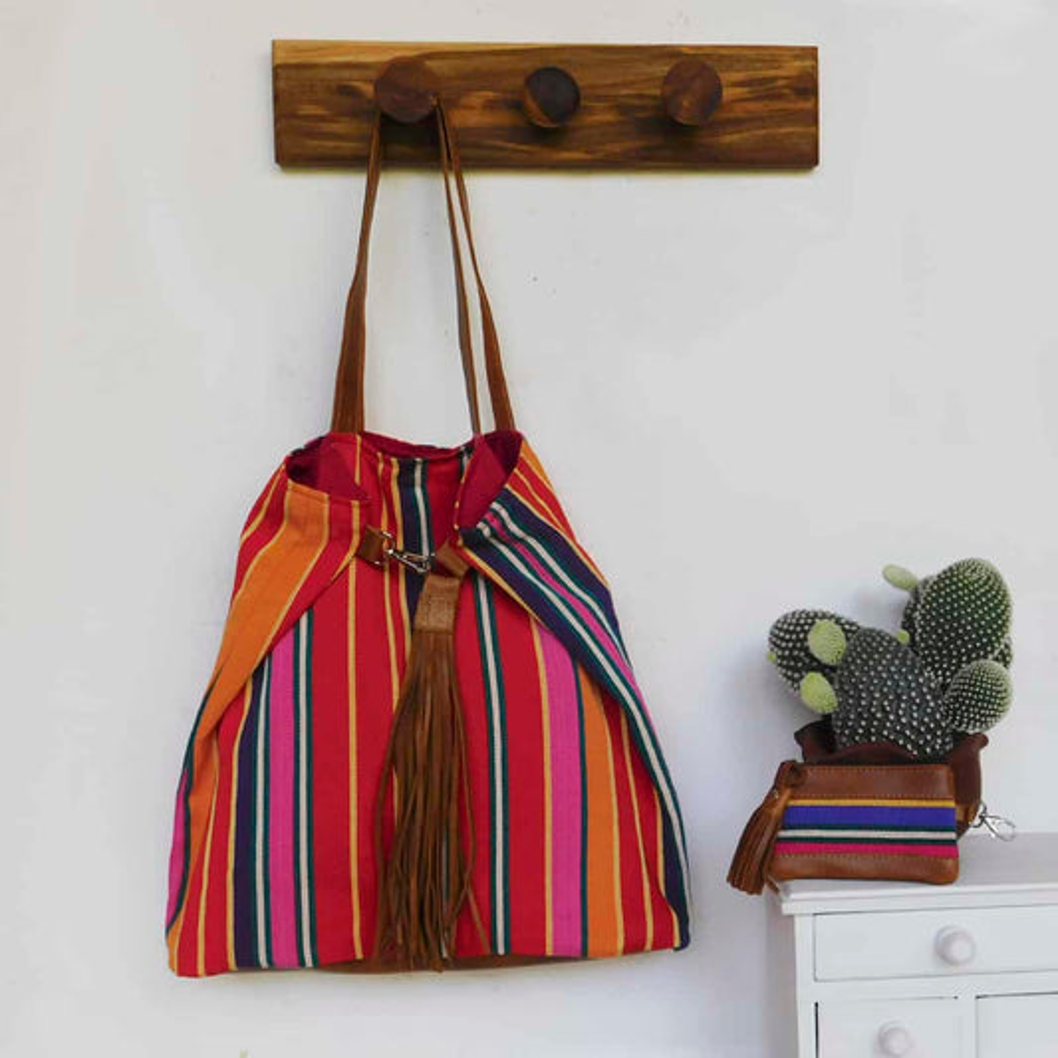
1. Depth estimate for the striped tote bag, please. Tell me briefly.
Roughly 1.5 meters from the viewpoint.
2. Camera-to-point at (937,405) range? Tell me briefly.
Close to 1.6 meters.
3. does the leather zipper pouch exceed 1.9 meters in distance from the camera
no
